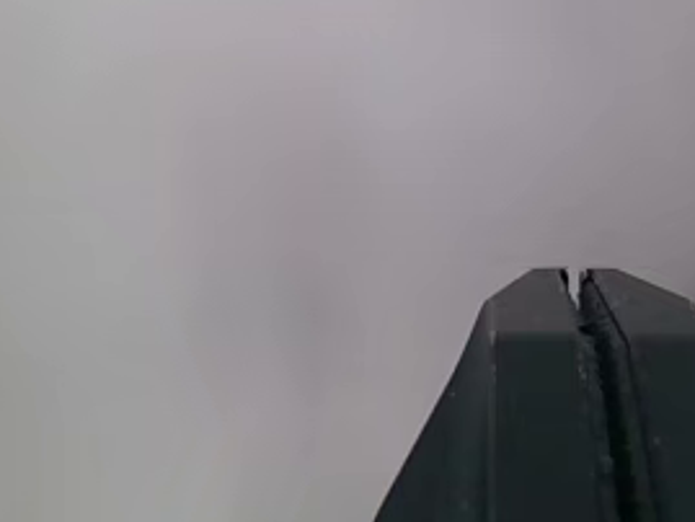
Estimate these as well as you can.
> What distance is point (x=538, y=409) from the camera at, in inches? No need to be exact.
About 3 in from the camera.
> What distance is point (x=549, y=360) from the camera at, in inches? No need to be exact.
About 3 in from the camera.
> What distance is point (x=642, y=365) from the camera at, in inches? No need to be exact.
About 3 in from the camera.
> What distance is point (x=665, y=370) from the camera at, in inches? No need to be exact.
About 3 in from the camera.
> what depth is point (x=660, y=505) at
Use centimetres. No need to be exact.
Point (x=660, y=505) sits about 6 cm away.
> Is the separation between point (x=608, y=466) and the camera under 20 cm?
yes
